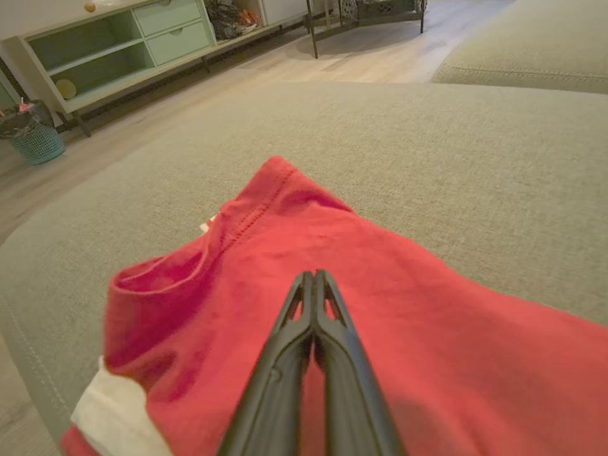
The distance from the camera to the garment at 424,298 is 0.12 m.
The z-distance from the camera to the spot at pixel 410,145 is 0.25 m.
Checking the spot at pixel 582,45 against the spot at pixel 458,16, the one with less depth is the spot at pixel 582,45.
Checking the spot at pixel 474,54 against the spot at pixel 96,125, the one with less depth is the spot at pixel 474,54.
